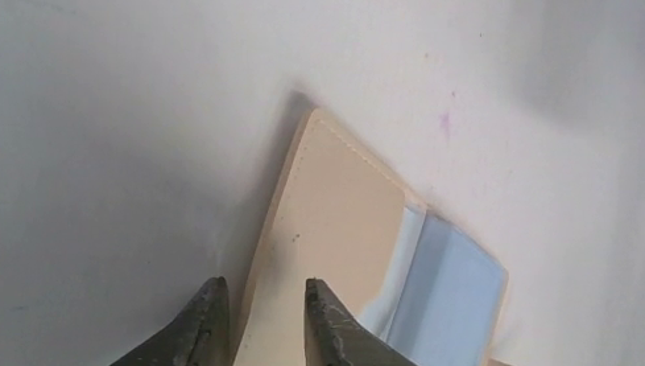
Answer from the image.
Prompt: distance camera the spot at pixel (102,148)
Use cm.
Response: 12.3 centimeters, roughly.

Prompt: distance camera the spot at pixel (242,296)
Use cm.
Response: 15.7 centimeters, roughly.

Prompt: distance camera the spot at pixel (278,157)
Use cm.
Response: 16.4 centimeters, roughly.

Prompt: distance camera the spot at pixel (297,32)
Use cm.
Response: 16.5 centimeters, roughly.

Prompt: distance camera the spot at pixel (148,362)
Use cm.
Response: 8.6 centimeters, roughly.

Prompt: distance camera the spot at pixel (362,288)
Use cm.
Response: 19.8 centimeters, roughly.

